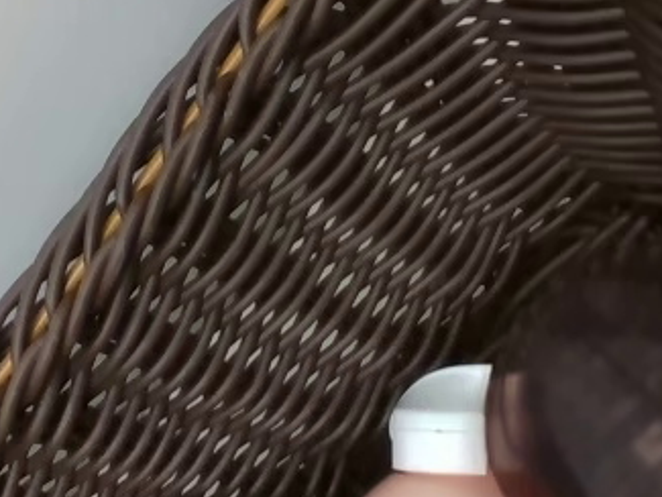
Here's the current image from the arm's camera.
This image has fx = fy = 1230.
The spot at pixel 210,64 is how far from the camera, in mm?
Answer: ~204 mm.
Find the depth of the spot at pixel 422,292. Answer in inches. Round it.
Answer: ~10 in.
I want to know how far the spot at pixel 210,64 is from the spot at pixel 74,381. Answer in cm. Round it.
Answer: ~6 cm.
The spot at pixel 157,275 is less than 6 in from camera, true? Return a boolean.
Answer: False
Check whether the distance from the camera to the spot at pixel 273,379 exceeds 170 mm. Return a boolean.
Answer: True
